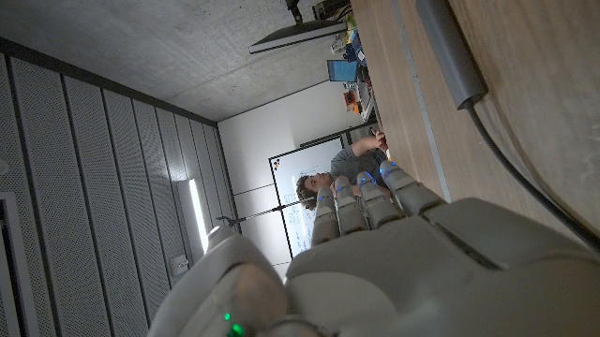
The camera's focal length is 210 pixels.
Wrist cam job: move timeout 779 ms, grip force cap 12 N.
Input: Please tell me the depth of point (187,136) as seen from the camera. Report lengths in m.
Output: 2.13 m
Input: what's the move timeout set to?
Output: 779 ms
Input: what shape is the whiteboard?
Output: It's rectangular.
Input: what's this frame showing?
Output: A sideways view from a robot's wrist, with its grey hand in front and a person at a wooden desk in an office with a whiteboard behind.
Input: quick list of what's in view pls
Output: robot hand, person, desk, whiteboard, monitor, black cable
Input: depth from camera for point (308,89)
Report lengths in m.
Output: 2.42 m
